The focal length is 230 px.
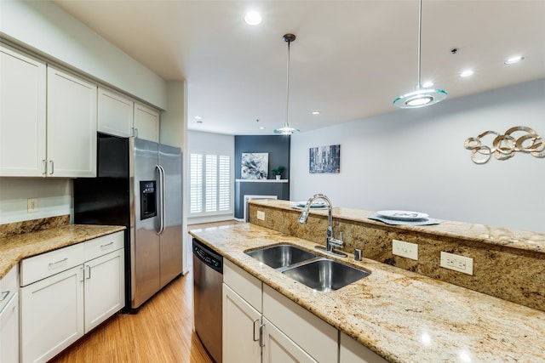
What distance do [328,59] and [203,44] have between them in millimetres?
1371

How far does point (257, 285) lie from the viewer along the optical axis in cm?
122

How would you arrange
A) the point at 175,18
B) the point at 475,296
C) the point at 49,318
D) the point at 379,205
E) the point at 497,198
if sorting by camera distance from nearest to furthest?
the point at 475,296, the point at 49,318, the point at 175,18, the point at 497,198, the point at 379,205

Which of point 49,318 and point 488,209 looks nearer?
point 49,318

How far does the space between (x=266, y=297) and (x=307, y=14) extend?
2.13 meters

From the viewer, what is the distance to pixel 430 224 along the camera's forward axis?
4.08 ft

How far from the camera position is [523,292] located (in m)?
0.90

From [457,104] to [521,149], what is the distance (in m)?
1.10

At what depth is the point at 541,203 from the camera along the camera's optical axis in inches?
120

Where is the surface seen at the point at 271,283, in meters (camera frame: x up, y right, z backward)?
(-0.48, -0.01, -1.08)

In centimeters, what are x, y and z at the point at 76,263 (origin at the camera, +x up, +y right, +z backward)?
(-65, -155, -183)

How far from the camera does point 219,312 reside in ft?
5.25

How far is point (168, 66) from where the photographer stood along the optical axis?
2826 mm

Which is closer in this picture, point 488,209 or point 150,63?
point 150,63

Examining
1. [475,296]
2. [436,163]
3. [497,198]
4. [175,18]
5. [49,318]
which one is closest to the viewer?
[475,296]

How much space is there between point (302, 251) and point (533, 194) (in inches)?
142

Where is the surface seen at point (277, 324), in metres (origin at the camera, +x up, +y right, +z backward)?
(-0.67, 0.02, -1.08)

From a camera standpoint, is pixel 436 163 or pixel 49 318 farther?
pixel 436 163

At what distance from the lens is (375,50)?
2.45 metres

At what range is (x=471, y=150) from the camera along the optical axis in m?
3.65

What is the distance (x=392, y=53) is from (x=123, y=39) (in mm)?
2791

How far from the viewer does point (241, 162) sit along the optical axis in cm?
720

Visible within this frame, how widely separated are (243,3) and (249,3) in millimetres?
53
